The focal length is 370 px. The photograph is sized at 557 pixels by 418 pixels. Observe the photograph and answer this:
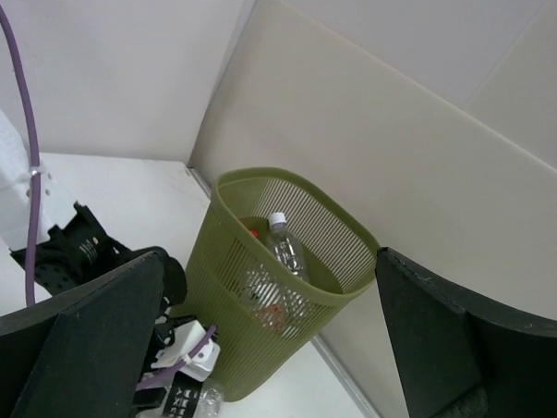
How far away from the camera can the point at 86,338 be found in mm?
91

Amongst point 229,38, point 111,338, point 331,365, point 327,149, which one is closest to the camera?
point 111,338

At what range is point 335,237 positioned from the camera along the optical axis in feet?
2.068

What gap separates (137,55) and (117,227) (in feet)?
1.321

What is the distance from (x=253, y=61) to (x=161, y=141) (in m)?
0.338

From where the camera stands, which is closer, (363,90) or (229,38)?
(363,90)

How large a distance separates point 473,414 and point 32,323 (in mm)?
96

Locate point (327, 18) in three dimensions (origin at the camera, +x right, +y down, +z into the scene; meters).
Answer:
(0.108, -0.417, 0.797)

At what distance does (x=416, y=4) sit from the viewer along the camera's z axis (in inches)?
25.85

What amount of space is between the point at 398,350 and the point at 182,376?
1.534 feet

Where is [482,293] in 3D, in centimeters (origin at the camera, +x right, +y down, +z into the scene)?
(33.0, 13.7, 58.0)

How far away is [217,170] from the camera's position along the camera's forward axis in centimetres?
107.8

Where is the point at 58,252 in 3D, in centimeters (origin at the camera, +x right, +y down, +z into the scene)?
(-21.9, 4.4, 36.2)

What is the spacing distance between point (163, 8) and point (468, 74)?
0.652m

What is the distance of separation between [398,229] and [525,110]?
0.277m

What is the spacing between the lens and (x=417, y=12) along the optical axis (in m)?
0.656

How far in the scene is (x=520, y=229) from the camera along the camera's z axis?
0.543 meters

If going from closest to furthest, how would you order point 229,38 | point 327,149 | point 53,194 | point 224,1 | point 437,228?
point 53,194 < point 437,228 < point 327,149 < point 224,1 < point 229,38

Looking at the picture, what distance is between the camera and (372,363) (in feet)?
2.375

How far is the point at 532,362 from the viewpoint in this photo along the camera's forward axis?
0.055 metres

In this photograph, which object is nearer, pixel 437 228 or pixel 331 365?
pixel 437 228

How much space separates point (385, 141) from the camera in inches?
27.64

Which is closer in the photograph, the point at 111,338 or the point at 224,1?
the point at 111,338
